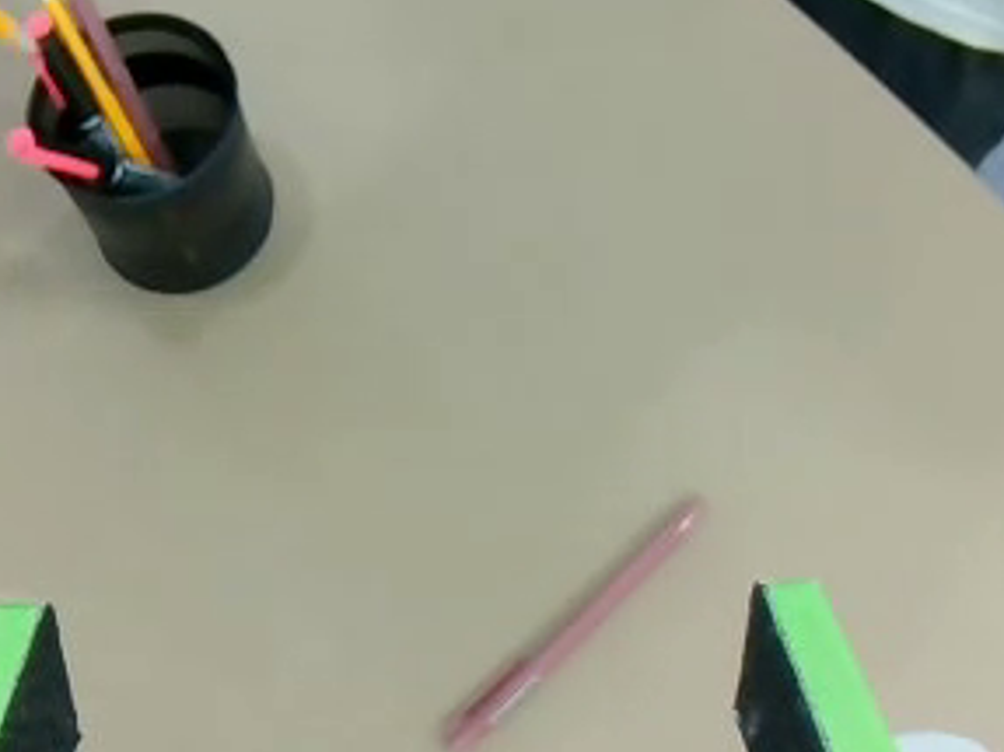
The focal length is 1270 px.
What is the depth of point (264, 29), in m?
0.597
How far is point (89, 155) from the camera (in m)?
0.516
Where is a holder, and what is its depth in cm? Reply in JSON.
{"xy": [180, 201], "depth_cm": 47.6}
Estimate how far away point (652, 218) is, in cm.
54.8
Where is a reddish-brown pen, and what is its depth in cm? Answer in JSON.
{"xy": [578, 620], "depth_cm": 48.1}
